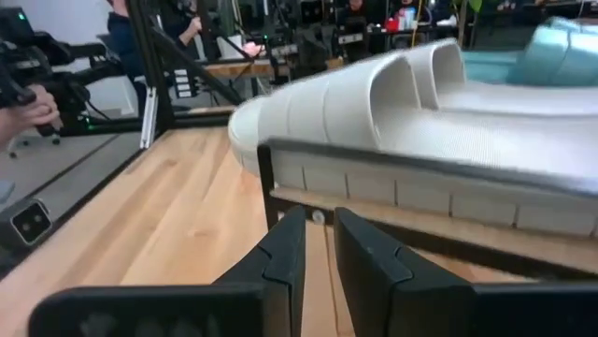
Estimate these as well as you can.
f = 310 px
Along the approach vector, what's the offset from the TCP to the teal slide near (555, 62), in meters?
~0.172 m

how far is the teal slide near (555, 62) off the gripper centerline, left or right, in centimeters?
20.5 cm right

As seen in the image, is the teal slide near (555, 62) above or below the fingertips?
above

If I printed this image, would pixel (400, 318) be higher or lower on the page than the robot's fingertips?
lower

